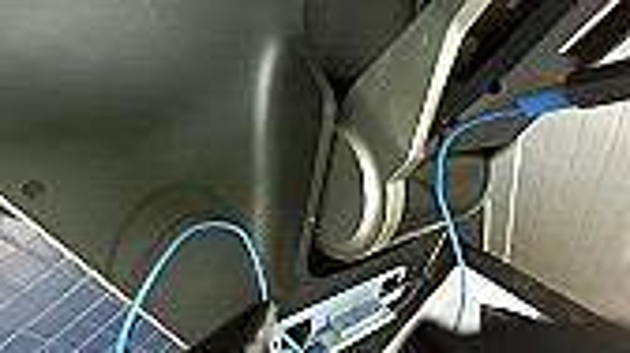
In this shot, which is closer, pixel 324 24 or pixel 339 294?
pixel 324 24

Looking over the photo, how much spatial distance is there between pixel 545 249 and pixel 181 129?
1.583 metres

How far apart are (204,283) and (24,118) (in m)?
0.161

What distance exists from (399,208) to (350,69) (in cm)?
16.2

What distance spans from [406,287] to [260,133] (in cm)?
33.8

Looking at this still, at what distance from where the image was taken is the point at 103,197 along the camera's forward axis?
209mm

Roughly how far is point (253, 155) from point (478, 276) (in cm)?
82.8

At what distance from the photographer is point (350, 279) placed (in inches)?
15.71

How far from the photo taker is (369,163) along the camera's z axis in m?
0.239

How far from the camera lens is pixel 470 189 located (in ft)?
1.017

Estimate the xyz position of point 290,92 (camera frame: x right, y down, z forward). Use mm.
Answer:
(-15, -71, 253)

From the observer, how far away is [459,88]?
20.7 cm

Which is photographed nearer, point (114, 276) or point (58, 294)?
point (114, 276)

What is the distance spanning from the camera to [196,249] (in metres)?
0.256

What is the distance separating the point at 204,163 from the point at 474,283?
2.809 ft

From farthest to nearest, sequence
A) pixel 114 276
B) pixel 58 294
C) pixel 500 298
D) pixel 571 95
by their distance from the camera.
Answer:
1. pixel 500 298
2. pixel 58 294
3. pixel 114 276
4. pixel 571 95

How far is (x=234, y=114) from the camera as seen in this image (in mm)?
247

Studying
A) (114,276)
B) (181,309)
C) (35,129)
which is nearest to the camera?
(35,129)

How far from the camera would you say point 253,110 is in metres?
0.255

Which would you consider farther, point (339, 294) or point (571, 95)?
point (339, 294)

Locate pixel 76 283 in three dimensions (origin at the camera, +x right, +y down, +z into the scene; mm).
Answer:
(-372, 155, 533)

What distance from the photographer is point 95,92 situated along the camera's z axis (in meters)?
0.192

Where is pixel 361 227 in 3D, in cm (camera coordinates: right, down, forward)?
(3.8, 3.1, 25.0)
